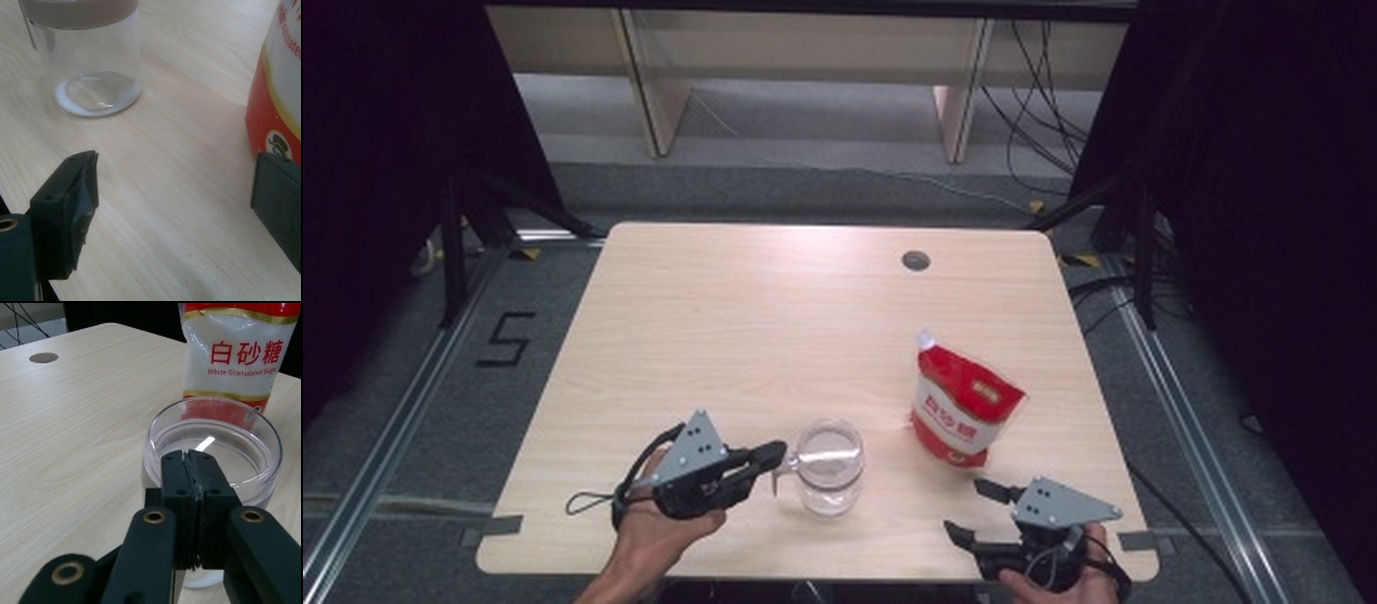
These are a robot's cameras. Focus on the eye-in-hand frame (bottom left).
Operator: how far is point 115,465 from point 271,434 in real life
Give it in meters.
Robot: Best guess: 0.165m.
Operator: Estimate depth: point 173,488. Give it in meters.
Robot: The camera is 0.086m from point 173,488.
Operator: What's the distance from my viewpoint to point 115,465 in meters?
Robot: 0.283m or so.
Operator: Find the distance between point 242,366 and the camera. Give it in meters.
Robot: Approximately 0.252m.
